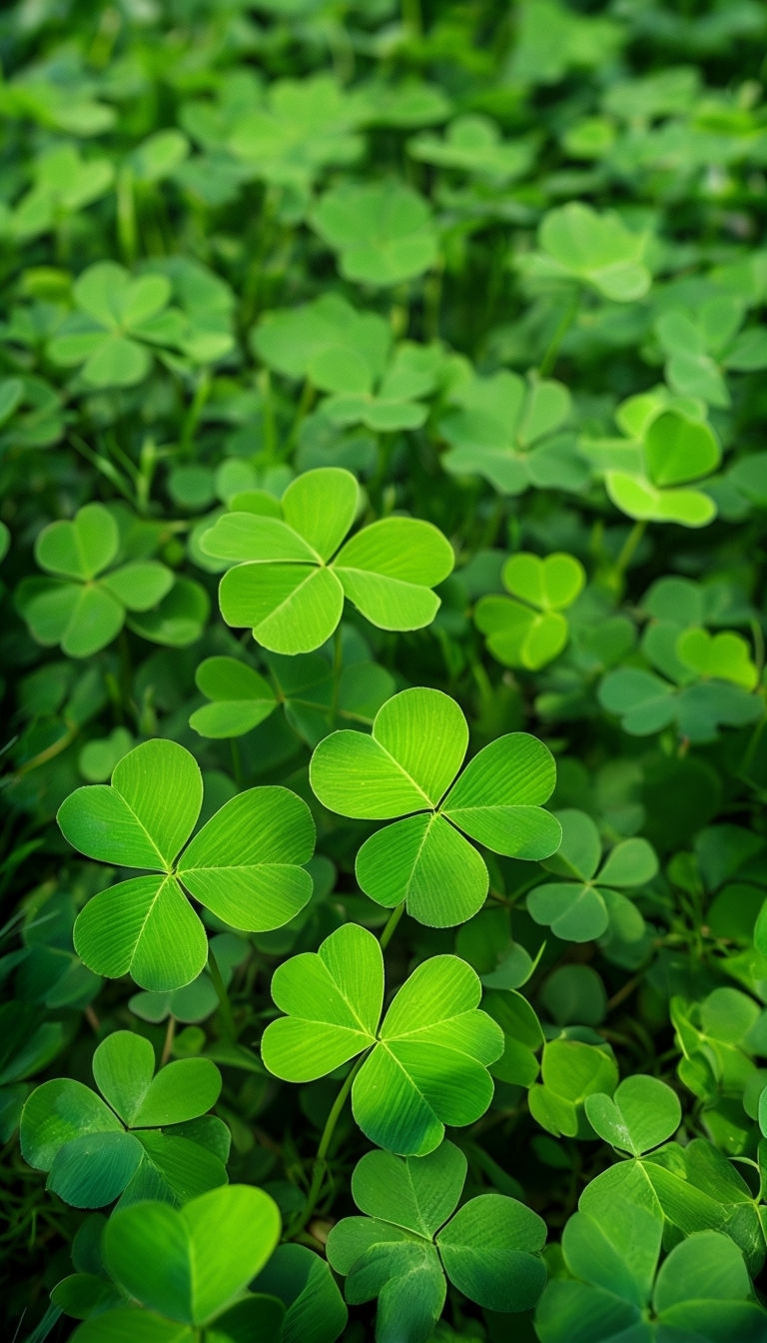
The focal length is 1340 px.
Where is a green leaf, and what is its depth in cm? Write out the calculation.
Pixel: (407, 1037)
Opposite edges: (276, 972), (487, 1099)
Size in pixels = sqrt((487 - 276)^2 + (1099 - 972)^2) = 246 px
Physical size ≈ 2.8 cm
Distance from the camera = focal length * physical size / size in pixels = 1340 * 2.8 / 246 = 15.3 cm
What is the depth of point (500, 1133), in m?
0.172
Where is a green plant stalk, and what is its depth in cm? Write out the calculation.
Pixel: (222, 996)
Opposite edges: (209, 944), (233, 1041)
Size in pixels = sqrt((233 - 209)^2 + (1041 - 944)^2) = 100 px
Physical size ≈ 1.2 cm
Distance from the camera = focal length * physical size / size in pixels = 1340 * 1.2 / 100 = 16.1 cm
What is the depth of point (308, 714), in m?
0.185
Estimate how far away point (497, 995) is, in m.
0.165
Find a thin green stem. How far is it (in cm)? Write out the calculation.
Pixel: (324, 1154)
Opposite edges: (289, 1240), (365, 1053)
Size in pixels = sqrt((365 - 289)^2 + (1240 - 1053)^2) = 202 px
Physical size ≈ 2.4 cm
Distance from the camera = focal length * physical size / size in pixels = 1340 * 2.4 / 202 = 15.9 cm
